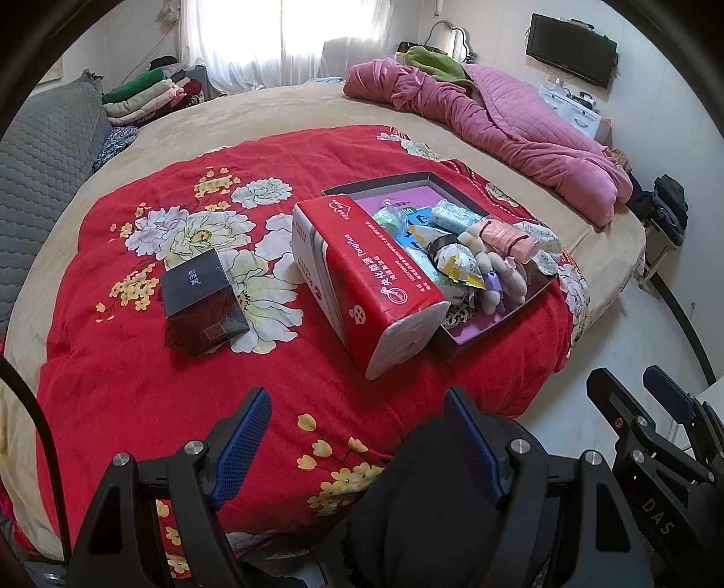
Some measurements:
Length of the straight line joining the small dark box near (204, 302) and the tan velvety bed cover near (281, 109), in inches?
40.6 in.
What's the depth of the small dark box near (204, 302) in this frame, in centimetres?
23.4 cm.
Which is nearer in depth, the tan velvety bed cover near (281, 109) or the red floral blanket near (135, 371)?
The red floral blanket.
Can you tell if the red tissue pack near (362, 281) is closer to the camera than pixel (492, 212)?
Yes.
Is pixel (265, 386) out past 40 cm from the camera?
No.
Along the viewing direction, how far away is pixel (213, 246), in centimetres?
35.2 cm.
